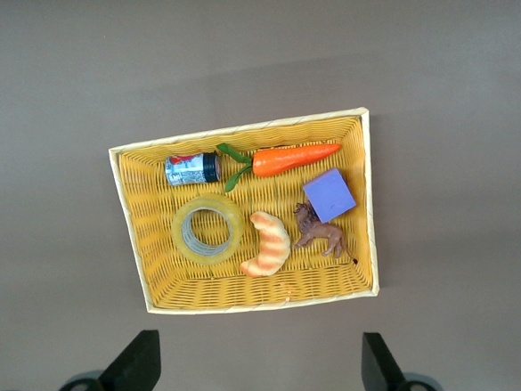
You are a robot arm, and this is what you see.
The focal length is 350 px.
1. how far forward along the gripper's axis is the croissant relative to the finger tips
1: 0.20 meters
2: 0.40 meters
2: 0.40 meters
2. distance left right from fingers to the tape?
1: right by 0.13 meters
2: left by 0.13 meters
2: left by 0.13 meters
3. Does the hand's line of travel pass the croissant at a distance of 0.046 meters or less?
1: Yes
2: No
1: Yes
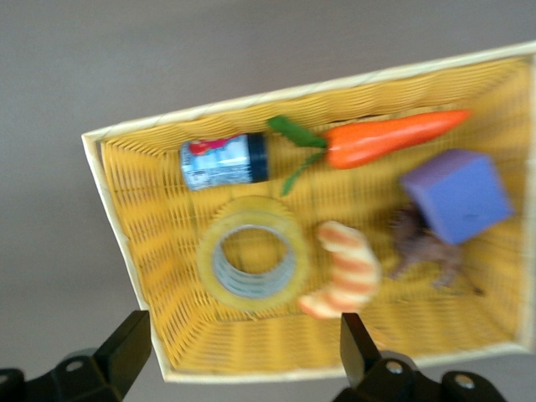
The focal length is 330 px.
4. how far forward along the gripper's axis is the tape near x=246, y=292 relative to the finger tips
1: 0.17 meters
2: 0.79 meters
3: 0.37 meters
1: 0.17 meters
5. distance left right from fingers to the bottle? No need to be exact.
left by 0.02 meters
